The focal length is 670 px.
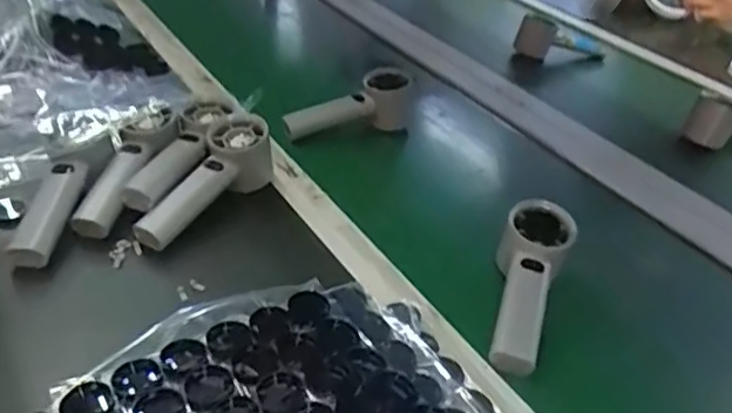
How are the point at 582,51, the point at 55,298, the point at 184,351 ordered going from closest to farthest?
the point at 184,351
the point at 55,298
the point at 582,51

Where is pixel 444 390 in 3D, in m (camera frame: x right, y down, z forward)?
(0.052, 0.122, 0.444)

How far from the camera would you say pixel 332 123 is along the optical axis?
30.31 inches

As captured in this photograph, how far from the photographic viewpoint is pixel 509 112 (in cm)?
100.3

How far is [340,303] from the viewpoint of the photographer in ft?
1.661

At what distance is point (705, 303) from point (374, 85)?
763mm

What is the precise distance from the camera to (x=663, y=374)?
120.2cm

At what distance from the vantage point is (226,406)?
39.7 centimetres

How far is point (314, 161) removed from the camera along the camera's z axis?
31.32 inches

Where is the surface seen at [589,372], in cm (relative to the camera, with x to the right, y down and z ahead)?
(41.1, 30.5, 122.8)

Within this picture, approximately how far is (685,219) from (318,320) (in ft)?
2.804

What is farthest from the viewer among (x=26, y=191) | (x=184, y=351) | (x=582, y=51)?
(x=582, y=51)

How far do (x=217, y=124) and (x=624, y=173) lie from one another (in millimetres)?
712

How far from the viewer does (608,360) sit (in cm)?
122.0

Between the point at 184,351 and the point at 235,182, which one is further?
the point at 235,182

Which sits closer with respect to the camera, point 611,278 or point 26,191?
point 26,191

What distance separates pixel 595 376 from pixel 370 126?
28.50 inches

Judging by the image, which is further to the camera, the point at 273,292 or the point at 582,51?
the point at 582,51

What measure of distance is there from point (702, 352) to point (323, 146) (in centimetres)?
83.1

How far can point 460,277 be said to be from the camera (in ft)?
3.404

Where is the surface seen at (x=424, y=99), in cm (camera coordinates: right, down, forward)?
(7.1, -13.1, 81.7)

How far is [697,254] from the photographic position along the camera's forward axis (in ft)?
3.771

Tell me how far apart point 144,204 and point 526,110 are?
2.059 ft
